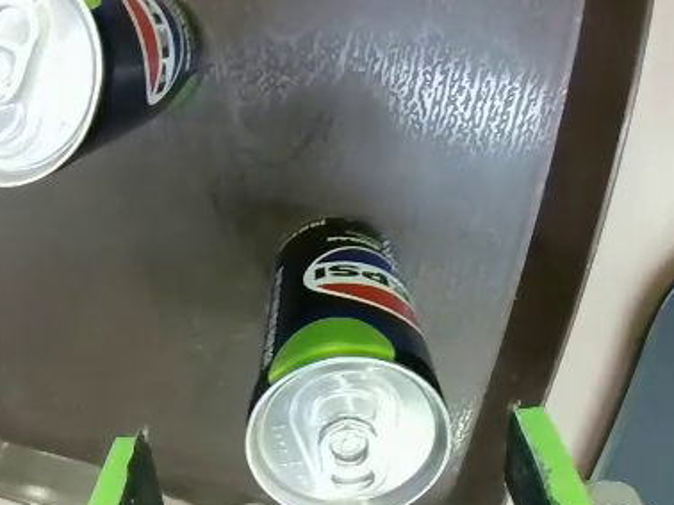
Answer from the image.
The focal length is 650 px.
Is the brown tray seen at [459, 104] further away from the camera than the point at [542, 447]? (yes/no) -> yes
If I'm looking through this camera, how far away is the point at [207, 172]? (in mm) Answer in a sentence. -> The point at [207, 172] has a depth from the camera of 255 mm.
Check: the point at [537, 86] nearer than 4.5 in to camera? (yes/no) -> no
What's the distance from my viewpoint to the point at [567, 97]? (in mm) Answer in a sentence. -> The point at [567, 97] sits 247 mm from the camera.
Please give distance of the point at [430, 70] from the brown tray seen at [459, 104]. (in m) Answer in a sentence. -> The vector from the point at [430, 70] to the brown tray seen at [459, 104] has a length of 0.018 m.
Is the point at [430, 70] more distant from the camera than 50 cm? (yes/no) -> no
